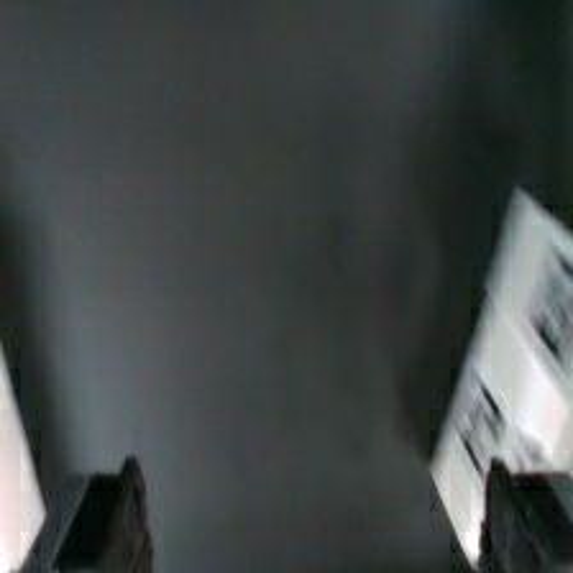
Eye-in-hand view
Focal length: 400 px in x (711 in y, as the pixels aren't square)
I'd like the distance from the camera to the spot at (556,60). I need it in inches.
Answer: Approx. 6.7 in
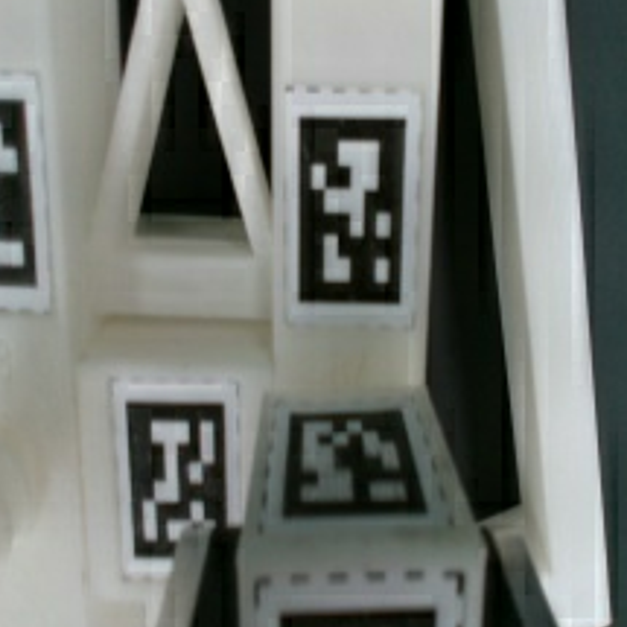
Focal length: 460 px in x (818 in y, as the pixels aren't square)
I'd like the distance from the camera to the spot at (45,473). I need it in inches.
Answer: Approx. 3.8 in
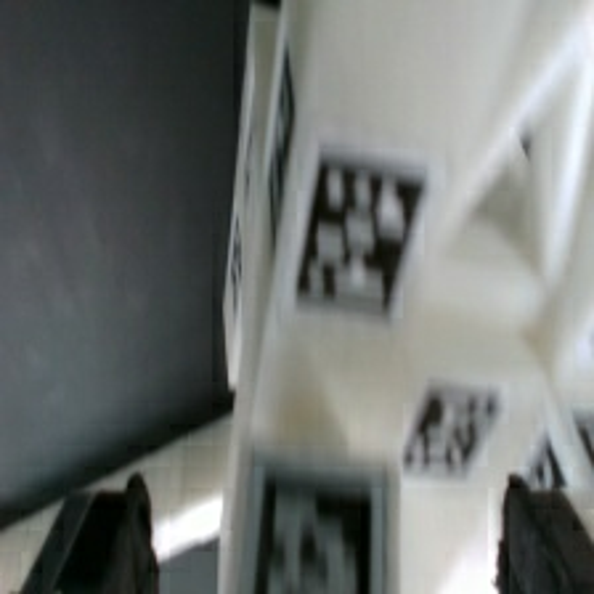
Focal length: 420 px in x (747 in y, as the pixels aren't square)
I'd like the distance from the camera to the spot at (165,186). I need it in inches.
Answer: Approx. 7.3 in
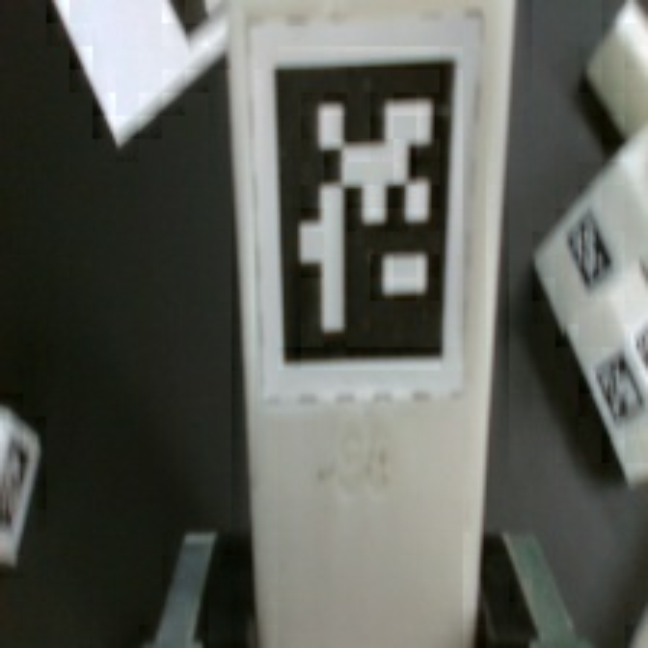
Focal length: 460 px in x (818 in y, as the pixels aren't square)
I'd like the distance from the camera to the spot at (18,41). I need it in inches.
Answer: Approx. 9.6 in
